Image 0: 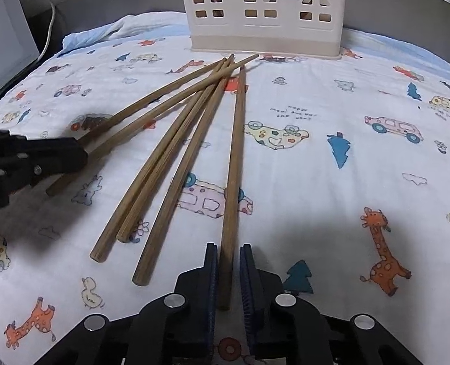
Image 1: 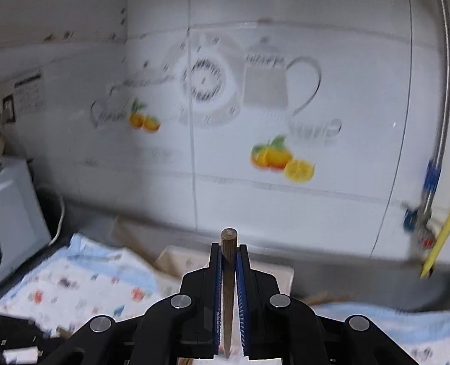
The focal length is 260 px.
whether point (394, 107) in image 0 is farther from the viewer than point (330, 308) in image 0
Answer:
yep
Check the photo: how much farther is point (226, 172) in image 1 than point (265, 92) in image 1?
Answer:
71 mm
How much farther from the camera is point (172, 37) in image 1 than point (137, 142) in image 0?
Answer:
163 mm
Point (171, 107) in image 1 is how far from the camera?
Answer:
406 mm
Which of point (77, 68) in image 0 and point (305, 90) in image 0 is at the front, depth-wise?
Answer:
point (305, 90) in image 0
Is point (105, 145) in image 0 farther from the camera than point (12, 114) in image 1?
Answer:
nope
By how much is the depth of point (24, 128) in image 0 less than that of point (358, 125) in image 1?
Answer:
86 mm
